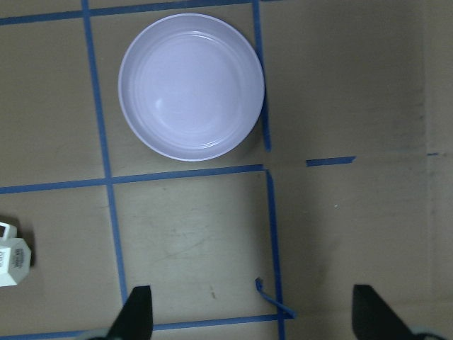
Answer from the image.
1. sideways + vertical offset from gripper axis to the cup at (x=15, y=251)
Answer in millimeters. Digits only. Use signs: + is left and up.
(316, -88)
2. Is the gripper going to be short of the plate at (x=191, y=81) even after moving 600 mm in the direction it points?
No.
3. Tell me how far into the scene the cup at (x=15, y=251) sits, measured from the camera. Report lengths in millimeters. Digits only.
464
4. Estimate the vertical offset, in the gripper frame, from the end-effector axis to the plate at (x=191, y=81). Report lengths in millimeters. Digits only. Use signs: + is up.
153
